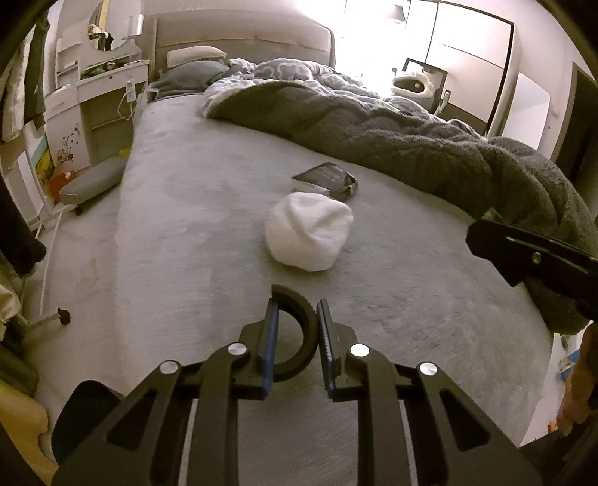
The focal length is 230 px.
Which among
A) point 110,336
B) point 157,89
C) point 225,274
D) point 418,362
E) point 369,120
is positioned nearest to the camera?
point 418,362

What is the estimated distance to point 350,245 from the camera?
201 mm

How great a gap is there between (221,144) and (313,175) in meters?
0.19

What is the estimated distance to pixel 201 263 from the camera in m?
0.17

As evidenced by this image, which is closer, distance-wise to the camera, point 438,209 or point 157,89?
point 438,209

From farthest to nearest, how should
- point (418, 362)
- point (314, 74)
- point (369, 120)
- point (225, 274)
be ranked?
point (314, 74), point (369, 120), point (225, 274), point (418, 362)

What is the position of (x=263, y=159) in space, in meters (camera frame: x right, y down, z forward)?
(-0.047, -0.125, 0.307)

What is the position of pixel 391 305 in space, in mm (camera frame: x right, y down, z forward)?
(71, 44, 159)

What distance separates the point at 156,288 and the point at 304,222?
0.12 meters

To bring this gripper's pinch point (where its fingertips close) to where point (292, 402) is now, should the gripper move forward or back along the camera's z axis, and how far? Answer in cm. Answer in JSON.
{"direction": "back", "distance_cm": 2.5}

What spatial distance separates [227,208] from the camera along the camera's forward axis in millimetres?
219

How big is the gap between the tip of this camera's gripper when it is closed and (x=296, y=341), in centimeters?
2.3

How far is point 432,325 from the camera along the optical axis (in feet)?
0.49

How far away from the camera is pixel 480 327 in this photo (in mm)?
147

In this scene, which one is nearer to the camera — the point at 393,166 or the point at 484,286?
the point at 484,286

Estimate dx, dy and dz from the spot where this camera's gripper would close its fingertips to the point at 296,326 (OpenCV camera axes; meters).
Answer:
(0.000, 0.015, 0.010)

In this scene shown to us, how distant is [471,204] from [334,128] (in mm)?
245

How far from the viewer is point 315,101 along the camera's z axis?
0.33 meters

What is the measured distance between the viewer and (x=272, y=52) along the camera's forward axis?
4.081 feet

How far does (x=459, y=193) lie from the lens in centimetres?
27.2

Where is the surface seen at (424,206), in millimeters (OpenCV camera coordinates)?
(173, -56, 273)

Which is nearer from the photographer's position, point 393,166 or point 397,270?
point 397,270

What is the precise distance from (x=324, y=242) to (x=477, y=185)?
275mm

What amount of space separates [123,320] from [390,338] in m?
0.20

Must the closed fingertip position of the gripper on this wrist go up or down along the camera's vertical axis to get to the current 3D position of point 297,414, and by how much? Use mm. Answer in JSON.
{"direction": "down", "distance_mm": 56}

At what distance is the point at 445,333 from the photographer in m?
0.14

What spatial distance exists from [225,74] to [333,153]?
94.0cm
